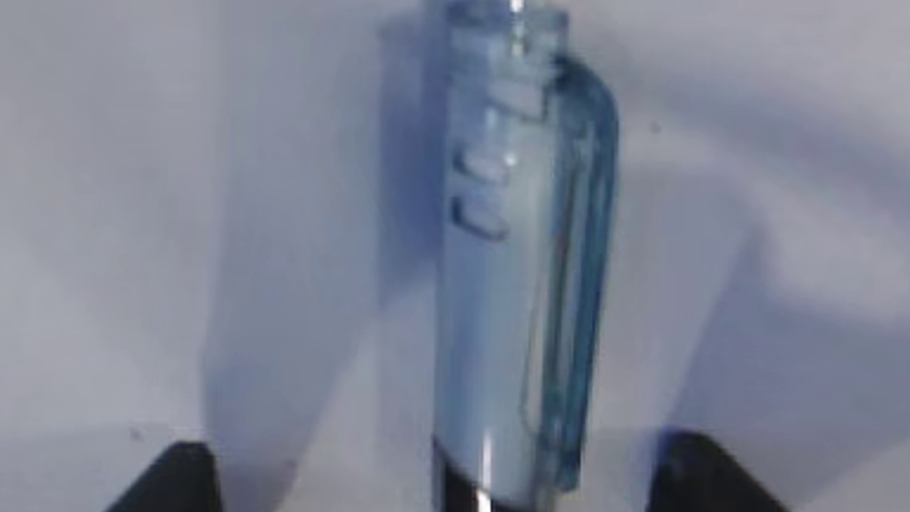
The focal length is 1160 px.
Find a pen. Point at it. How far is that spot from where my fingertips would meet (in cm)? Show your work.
Where the fingertips would meet: at (427, 471), depth ~ 12.1 cm
Pen: at (532, 141), depth ~ 10.0 cm
Forward = object depth - fingertip depth = 10.0 - 12.1 = -2.1 cm
Right of the fingertips ~ 0.9 cm
Down from the fingertips ~ -3.3 cm
Distance = sqrt(forward**2 + right**2 + down**2) = sqrt((-2.1)**2 + 0.9**2 + (-3.3)**2) = 4.0 cm
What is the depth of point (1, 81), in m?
0.11
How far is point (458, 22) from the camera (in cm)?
10.1
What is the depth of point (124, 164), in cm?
11.5
